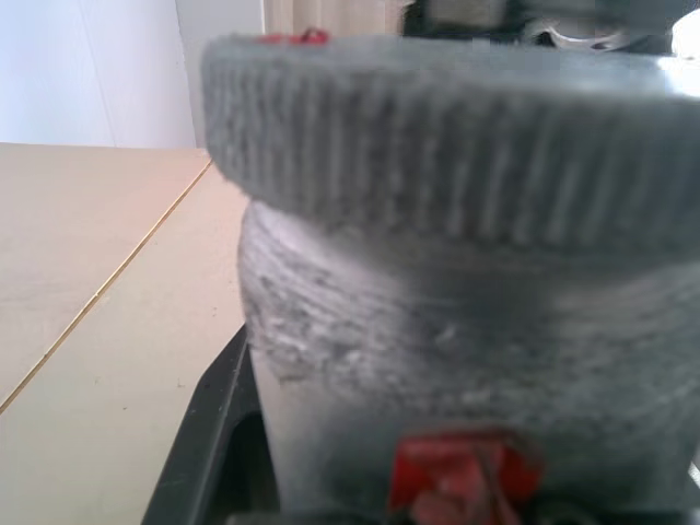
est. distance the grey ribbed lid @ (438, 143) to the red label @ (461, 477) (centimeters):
4.4
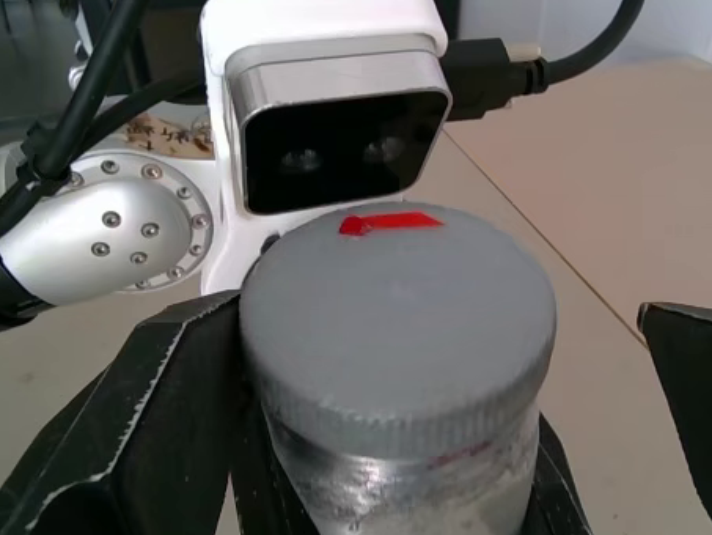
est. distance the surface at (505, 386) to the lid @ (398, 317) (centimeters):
1.7
